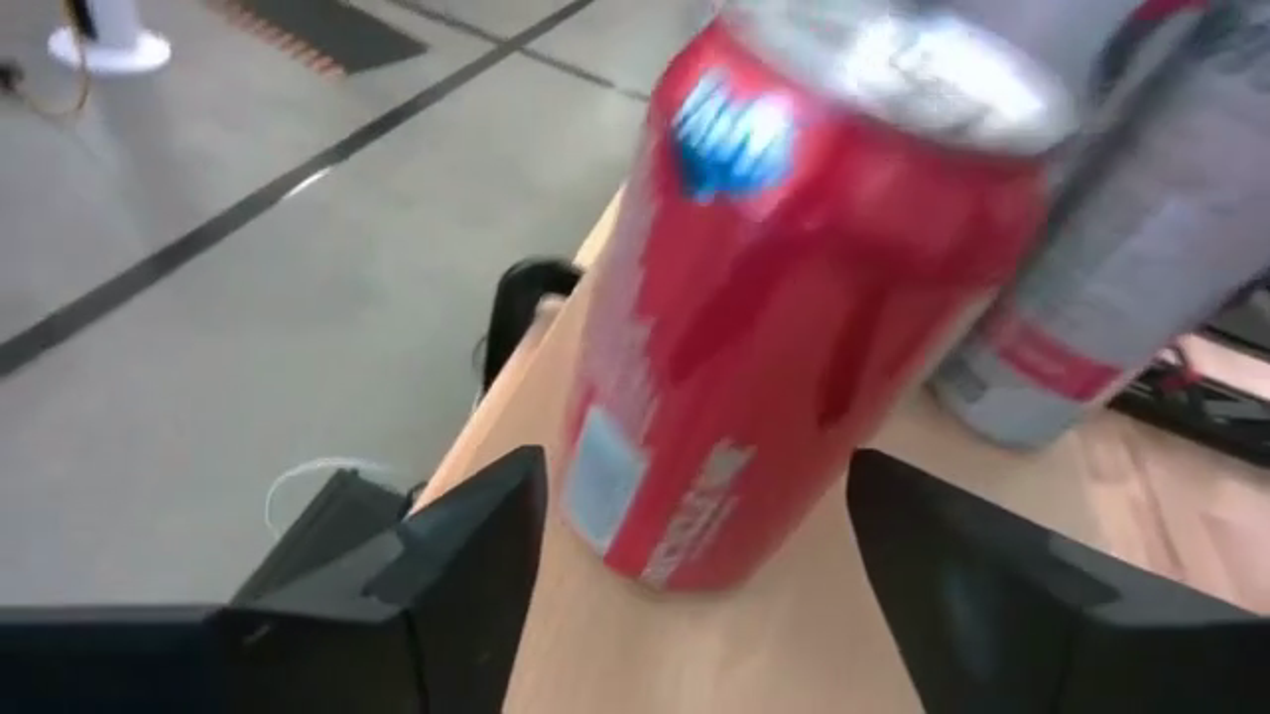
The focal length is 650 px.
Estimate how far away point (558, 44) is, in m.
2.79
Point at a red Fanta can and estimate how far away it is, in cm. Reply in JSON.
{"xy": [830, 217], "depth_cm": 9.0}
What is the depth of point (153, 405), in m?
1.20
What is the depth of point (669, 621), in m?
0.15
